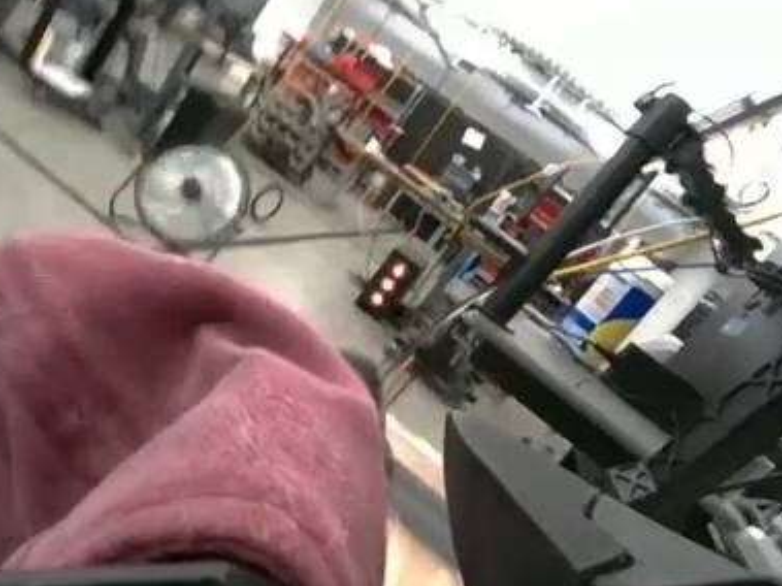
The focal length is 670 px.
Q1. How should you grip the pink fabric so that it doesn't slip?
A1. Pinch a thick fold firmly.

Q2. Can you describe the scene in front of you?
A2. A large piece of soft pink fabric fills the lower left, close to the camera, with dark gripper parts along the bottom edge. Behind it is a cluttered workshop with a round fan on the grey floor, crowded shelves and a black frame on the right. A small black device with three glowing lights sits near the middle.

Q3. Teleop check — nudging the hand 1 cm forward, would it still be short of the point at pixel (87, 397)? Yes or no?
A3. Yes.

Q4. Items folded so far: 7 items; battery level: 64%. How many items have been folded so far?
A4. So far, 7 items have been folded.

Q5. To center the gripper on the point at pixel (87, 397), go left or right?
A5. Left.

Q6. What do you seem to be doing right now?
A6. Handling a piece of pink fabric.

